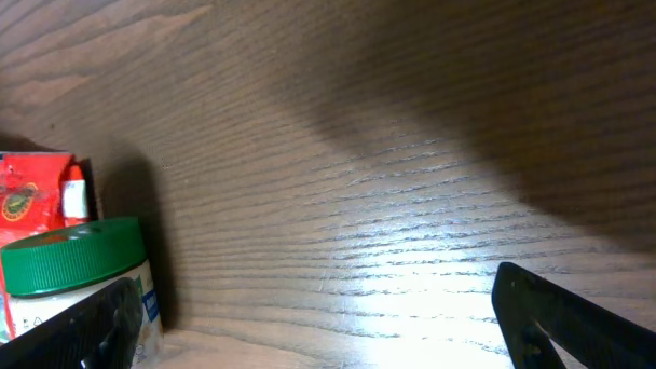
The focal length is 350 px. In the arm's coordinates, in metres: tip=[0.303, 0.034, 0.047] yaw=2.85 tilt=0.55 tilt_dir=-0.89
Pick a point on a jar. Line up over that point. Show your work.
Jar: pixel (65, 262)
Spot straight below the gripper: (373, 238)
Offset right in the image ≈ -0.136 m
Offset up in the image ≈ -0.018 m
Image right, in the arm's axes = (cos(yaw), sin(yaw)) = (cos(2.85), sin(2.85)) = (-0.958, 0.287)
Image up, in the arm's axes = (-sin(yaw), cos(yaw)) = (-0.287, -0.958)
Move = offset right × image right + offset up × image up = -0.136 × (-0.958, 0.287) + (-0.018) × (-0.287, -0.958) = (0.135, -0.022) m
Goal = tip + move = (0.303, 0.034) + (0.135, -0.022) = (0.438, 0.012) m
Distance to move = √(0.135² + (-0.022)²) = 0.137 m
Already lined up (within 0.02 m)? 0.137 ≥ 0.02, so no
